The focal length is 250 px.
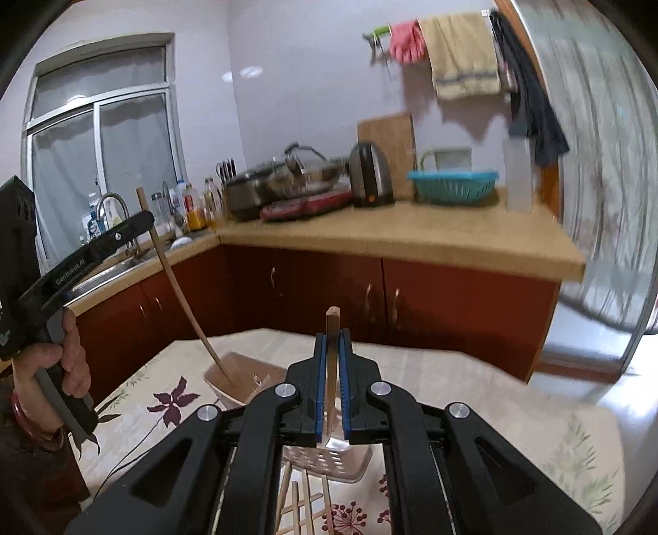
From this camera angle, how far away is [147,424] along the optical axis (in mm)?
322

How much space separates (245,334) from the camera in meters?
0.610

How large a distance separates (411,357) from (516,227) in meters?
0.353

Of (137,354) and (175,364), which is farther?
(137,354)

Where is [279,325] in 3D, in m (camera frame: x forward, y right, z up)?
(0.923, -0.198, -0.181)

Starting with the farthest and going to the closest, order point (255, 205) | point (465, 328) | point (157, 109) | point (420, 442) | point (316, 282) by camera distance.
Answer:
point (157, 109) > point (255, 205) > point (316, 282) > point (465, 328) > point (420, 442)

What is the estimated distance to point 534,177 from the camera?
23.62 inches

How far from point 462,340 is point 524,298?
6.64 inches

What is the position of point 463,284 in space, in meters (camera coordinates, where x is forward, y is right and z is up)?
(0.420, 0.242, -0.013)

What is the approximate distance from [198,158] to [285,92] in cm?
66.6

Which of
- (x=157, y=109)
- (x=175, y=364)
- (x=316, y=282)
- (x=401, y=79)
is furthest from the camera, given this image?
(x=157, y=109)

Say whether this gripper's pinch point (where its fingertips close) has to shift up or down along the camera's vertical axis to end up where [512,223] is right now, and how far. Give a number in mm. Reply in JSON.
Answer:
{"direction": "up", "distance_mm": 157}

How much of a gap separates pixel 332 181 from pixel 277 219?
24.2 centimetres

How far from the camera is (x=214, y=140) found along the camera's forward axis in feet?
4.379

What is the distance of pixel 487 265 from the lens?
360 mm

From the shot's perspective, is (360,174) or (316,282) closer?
(316,282)

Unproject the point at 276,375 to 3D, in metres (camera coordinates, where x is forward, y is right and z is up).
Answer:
(0.271, -0.064, -0.114)

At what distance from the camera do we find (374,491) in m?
0.215

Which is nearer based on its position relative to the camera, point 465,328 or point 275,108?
point 465,328

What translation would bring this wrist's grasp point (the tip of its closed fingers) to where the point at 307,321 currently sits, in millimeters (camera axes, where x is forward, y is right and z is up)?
(657, -78, -103)

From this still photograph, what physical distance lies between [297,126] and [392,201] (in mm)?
740

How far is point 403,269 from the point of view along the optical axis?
0.494 metres

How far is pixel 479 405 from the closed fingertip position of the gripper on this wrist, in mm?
318

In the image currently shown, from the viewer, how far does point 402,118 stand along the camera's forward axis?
2.672ft

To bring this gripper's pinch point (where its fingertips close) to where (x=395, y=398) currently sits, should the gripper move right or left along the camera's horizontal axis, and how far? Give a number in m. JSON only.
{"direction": "right", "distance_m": 0.019}

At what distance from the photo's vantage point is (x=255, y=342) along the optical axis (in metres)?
0.572

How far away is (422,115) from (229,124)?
1.275 metres
